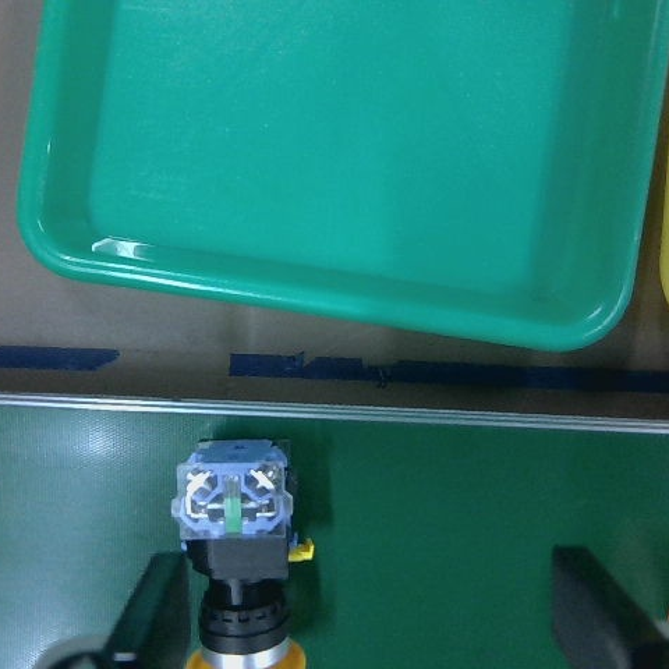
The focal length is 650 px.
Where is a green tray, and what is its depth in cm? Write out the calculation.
Position in the image: (418, 166)
Endpoints: (33, 97), (648, 179)
Size in the image = √((648 − 33)² + (179 − 97)²) = 620 px
Real size ≈ 24.6 cm
Depth = focal length × real size / size in the image = 650 × 24.6 / 620 = 25.8 cm
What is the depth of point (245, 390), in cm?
28.7
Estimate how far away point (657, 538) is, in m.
0.222
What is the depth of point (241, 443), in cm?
21.4
